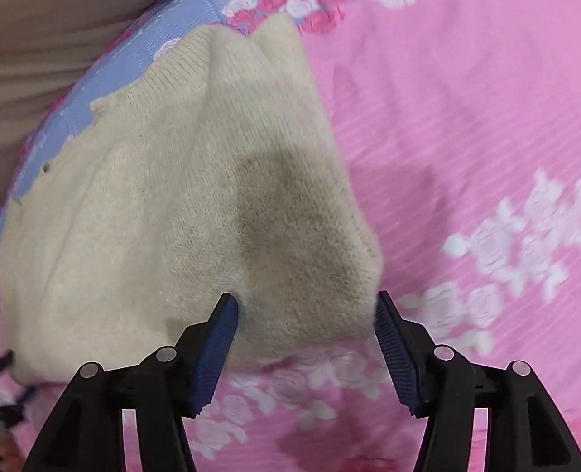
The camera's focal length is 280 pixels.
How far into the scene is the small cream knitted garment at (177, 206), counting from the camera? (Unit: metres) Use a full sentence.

The small cream knitted garment at (177, 206) has a depth from the camera of 0.147 metres.

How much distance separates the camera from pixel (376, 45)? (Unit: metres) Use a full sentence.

Pixel (376, 45) has a depth from the camera of 0.150 metres.

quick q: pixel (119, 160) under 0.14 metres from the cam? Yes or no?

no

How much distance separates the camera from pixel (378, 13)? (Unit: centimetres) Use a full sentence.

Measured from the camera, pixel (378, 13) is 15.4 centimetres away.

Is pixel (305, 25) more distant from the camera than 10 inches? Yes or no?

no

